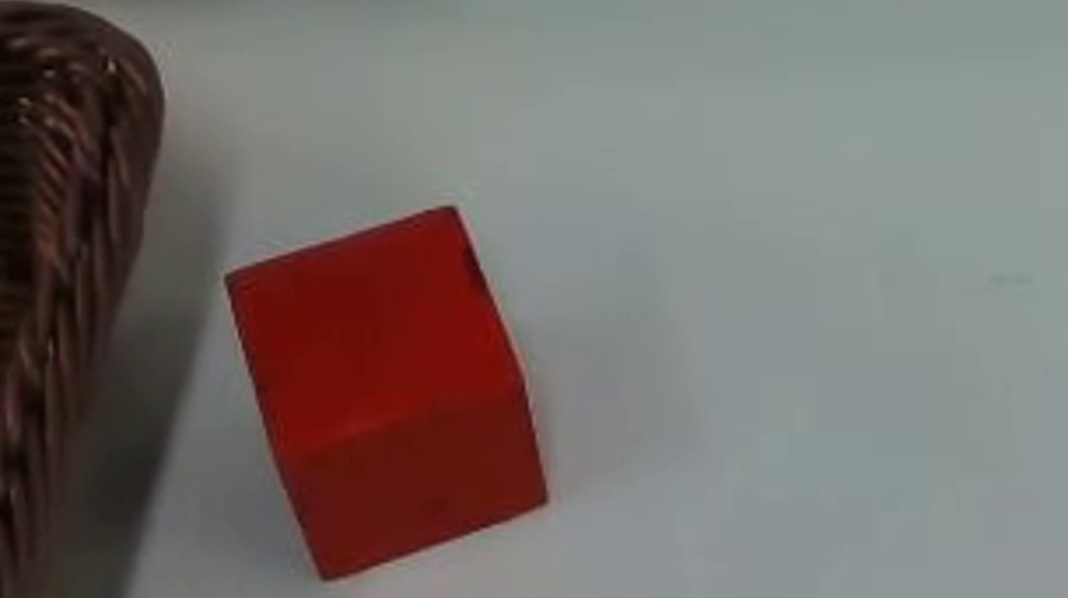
Input: Would you mind estimating how wide the red cube at 383,393 is?
Output: about 0.048 meters
Input: In this picture, how far from the camera is the red cube at 383,393?
Output: about 0.410 meters
